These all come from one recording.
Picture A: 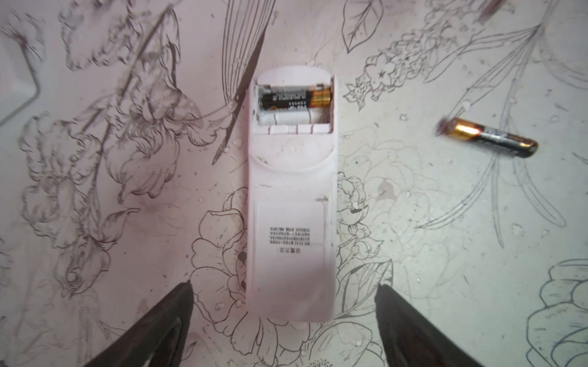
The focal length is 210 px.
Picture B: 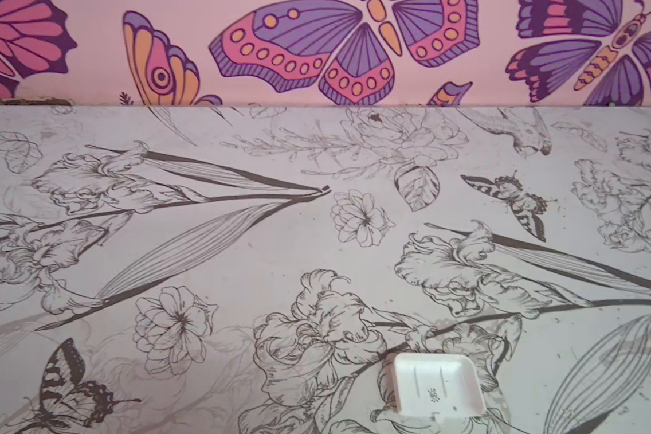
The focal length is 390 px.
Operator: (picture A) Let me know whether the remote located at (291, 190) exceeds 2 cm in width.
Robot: Yes.
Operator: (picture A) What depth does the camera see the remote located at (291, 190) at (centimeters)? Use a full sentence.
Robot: In camera coordinates, the remote located at (291, 190) has a depth of 12.7 cm.
